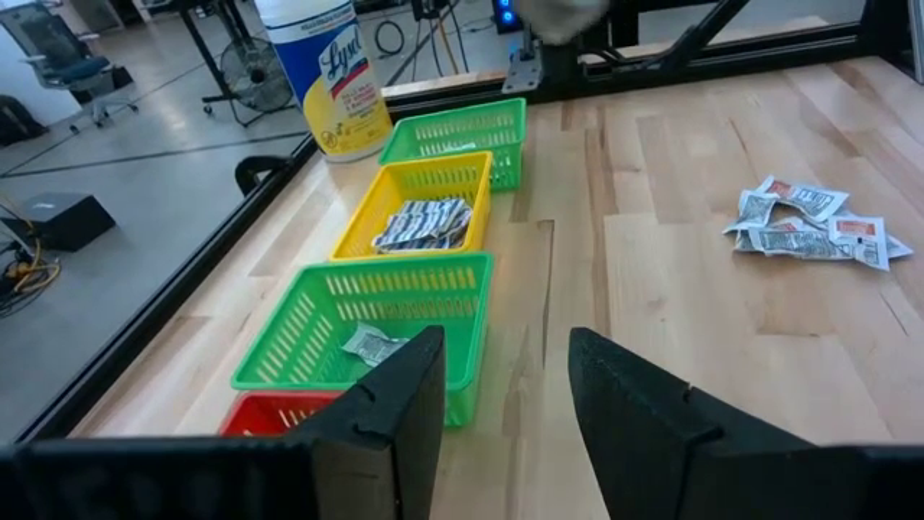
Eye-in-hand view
What forward distance along the gripper's axis separates the fingertips from the green bin near (402,295)? Reply in plain English.
=> I'd say 9.1 inches.
How far does the hand have to reach forward to get level with the yellow bin near (454,175)? Reply in plain English.
=> 14.5 inches forward.
Identify whether the yellow bin near (454,175) is left or right of the gripper in the image. Reply in plain English.
=> Left, judging by the image.
How far to the left or right of where the gripper is pointing is the green bin near (402,295)? Reply in plain English.
=> Just about 2.4 inches to the left.
From the wrist camera, does the thin white packet near (816,201) show up left or right of the gripper? Reply in plain English.
=> Right for the thin white packet near (816,201).
